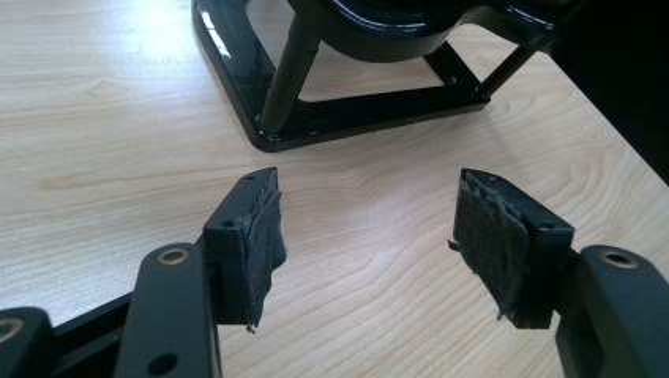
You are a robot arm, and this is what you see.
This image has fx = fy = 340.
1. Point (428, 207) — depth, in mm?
About 255 millimeters.
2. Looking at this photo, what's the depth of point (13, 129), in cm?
About 16.6 centimeters.
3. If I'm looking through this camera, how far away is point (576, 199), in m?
About 0.347 meters.
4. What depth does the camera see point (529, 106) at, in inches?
About 16.3 inches.
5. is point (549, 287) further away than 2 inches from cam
Yes.
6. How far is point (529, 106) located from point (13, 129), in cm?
About 47.1 centimeters.
